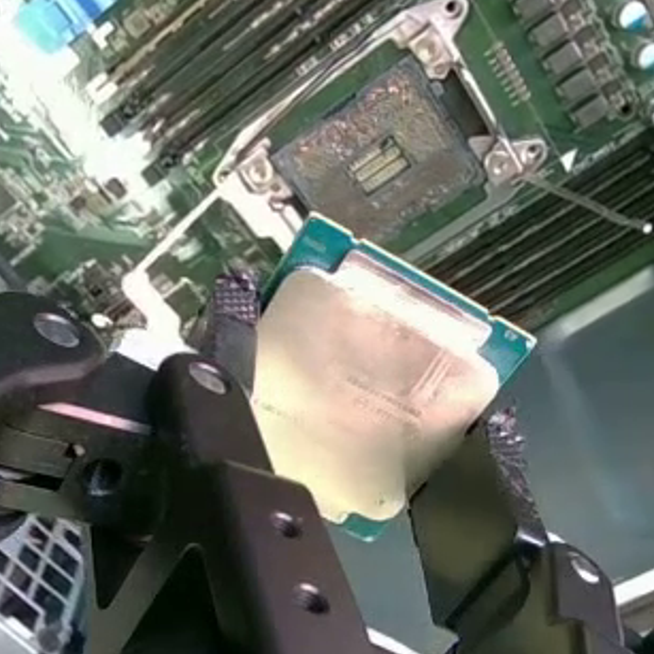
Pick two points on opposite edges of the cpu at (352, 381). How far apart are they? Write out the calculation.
Real span ≈ 4.0 cm
Edges: (256, 323), (455, 443)
Apparent span = √((455 - 256)² + (443 - 323)²) = 232 px
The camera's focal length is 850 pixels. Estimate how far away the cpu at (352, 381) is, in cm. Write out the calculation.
Depth = focal length × real span / apparent span = 850 × 4.0 / 232 = 14.7 cm
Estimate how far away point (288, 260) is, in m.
0.144
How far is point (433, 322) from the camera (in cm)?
13.9
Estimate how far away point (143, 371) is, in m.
0.122
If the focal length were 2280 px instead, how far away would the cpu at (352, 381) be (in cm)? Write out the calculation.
Depth = focal length × real span / apparent span = 2280 × 4.0 / 232 = 39.3 cm
